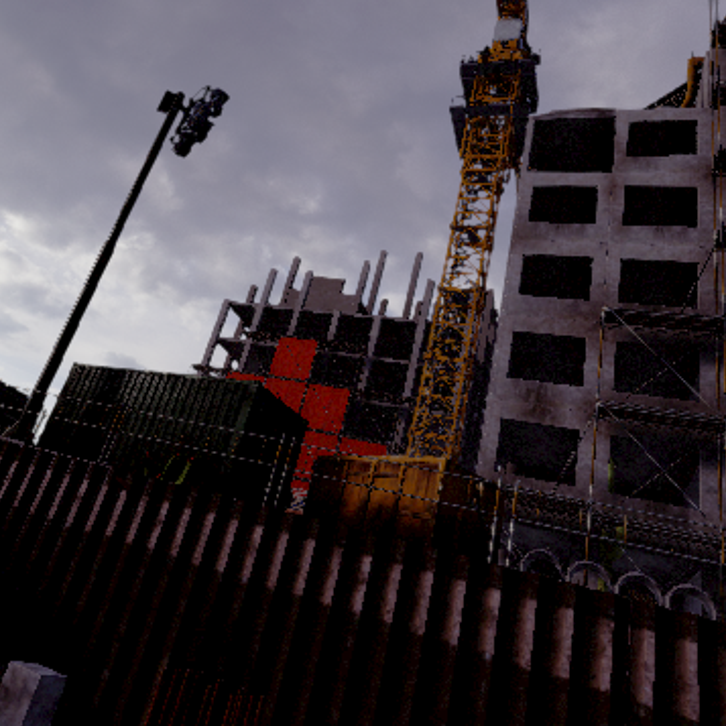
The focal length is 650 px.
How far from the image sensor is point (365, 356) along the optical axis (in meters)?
58.4

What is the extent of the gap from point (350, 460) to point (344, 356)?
4508 cm

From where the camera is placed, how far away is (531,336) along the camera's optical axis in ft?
101

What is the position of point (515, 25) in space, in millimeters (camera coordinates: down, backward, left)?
(-28201, -52713, -12607)

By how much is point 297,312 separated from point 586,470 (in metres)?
39.0

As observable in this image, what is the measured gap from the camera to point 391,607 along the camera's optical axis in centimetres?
1087

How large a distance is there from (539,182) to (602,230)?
13.3 ft

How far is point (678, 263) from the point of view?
29.2 m

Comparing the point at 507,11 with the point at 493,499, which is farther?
the point at 507,11

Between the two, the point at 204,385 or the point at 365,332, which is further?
the point at 365,332

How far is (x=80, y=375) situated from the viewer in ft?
54.4

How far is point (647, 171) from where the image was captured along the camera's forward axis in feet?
102

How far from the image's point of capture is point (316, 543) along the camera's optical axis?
11.5 meters

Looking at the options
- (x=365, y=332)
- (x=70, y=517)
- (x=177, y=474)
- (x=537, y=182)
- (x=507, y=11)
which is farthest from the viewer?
(x=365, y=332)

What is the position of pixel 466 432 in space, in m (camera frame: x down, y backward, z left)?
(5.80, -61.70, -8.93)

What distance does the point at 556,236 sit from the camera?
3091 cm

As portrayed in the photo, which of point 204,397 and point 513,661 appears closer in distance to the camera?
point 513,661

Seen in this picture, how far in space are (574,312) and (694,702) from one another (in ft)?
69.7

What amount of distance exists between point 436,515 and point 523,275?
2365 cm

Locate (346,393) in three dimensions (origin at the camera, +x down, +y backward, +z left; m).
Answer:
(2.26, -54.92, 1.61)

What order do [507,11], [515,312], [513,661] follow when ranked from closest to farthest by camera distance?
1. [513,661]
2. [515,312]
3. [507,11]

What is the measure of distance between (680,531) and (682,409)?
5.17 metres

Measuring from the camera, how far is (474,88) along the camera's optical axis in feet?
164
